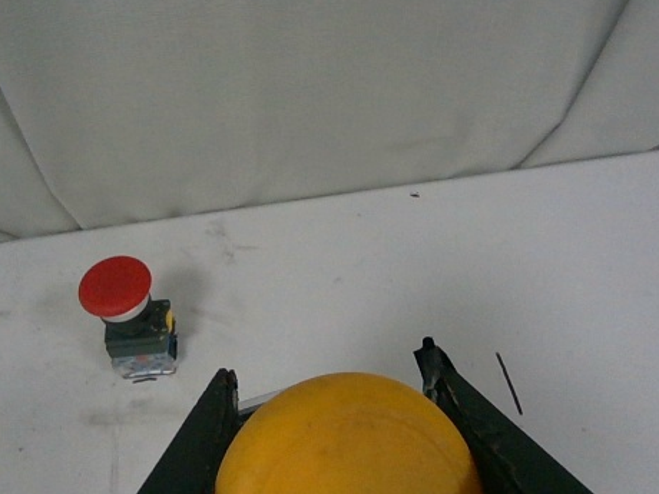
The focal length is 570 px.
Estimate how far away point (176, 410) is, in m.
0.326
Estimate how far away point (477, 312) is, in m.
0.350
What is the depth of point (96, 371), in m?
0.349
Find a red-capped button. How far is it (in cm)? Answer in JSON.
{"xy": [113, 288], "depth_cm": 29.4}
